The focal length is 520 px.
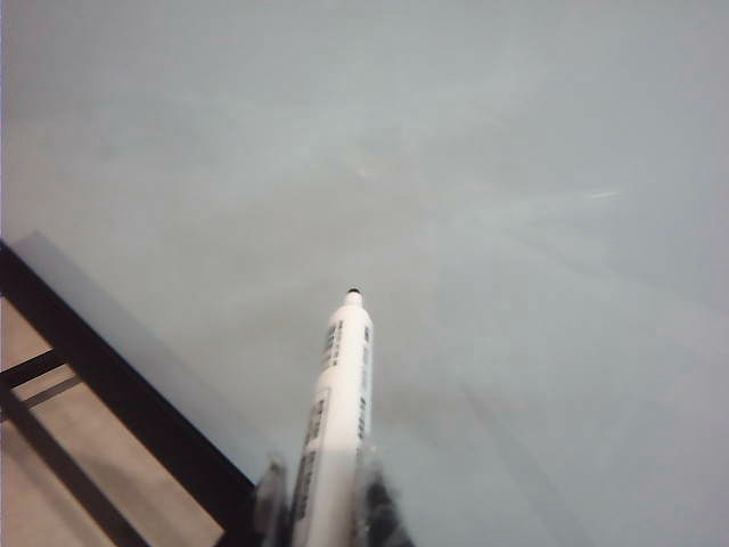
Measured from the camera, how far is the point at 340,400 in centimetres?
12.7

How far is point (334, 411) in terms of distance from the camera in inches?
4.84

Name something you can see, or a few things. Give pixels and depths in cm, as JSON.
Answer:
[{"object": "pen", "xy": [333, 438], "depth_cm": 11.6}]
